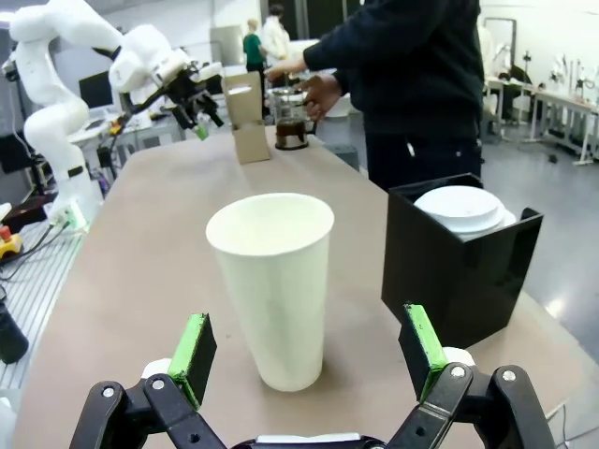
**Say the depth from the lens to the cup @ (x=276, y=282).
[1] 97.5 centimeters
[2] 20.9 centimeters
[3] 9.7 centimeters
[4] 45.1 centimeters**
2

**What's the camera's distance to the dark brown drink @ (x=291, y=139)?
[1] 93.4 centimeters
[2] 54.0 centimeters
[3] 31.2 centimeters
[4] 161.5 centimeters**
1

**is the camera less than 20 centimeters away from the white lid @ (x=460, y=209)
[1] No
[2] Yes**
1

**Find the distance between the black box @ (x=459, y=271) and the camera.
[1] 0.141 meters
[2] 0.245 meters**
2

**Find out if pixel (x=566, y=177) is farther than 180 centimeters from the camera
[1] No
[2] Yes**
2

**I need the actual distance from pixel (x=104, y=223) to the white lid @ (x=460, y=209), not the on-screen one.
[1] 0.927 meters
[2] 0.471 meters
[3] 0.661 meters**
3

